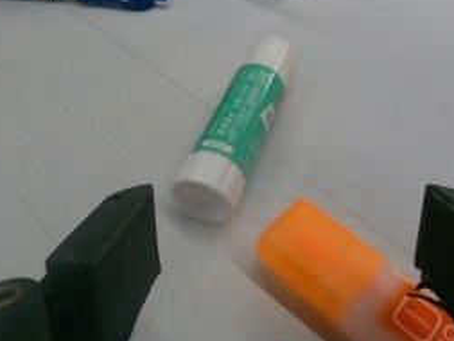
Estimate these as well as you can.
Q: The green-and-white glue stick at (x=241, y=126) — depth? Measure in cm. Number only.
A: 15.3
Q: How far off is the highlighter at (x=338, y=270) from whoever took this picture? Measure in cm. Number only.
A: 12.2
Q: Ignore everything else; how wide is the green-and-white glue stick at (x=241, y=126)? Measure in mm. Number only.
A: 23
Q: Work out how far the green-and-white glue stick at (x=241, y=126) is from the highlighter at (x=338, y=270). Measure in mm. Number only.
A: 66
